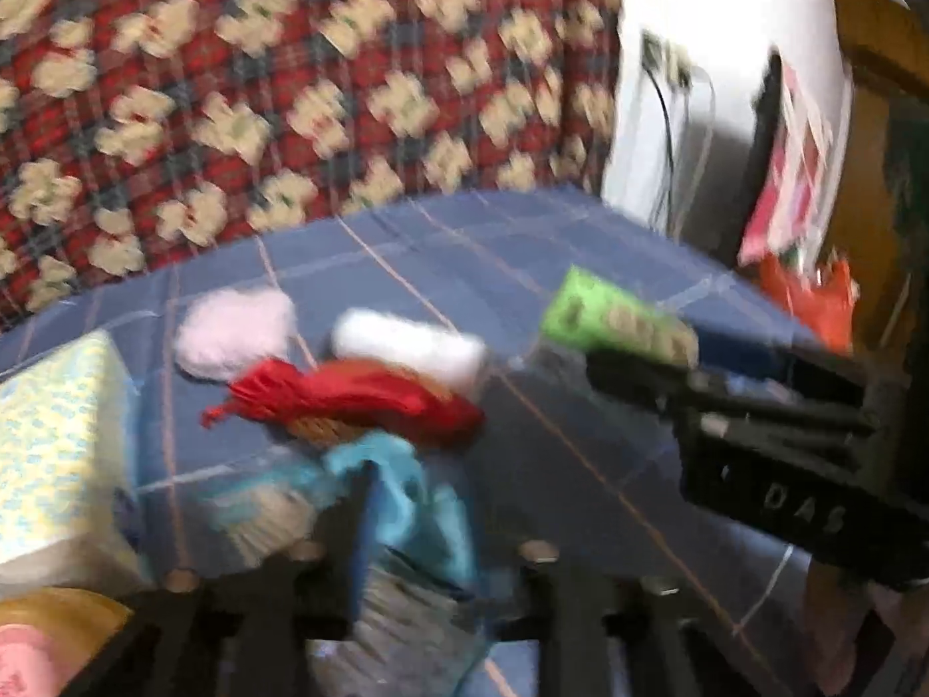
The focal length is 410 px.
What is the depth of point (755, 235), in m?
0.59
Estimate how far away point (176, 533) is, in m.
0.14
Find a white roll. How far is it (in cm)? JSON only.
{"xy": [448, 356], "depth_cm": 18.8}
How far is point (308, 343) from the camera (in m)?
0.25
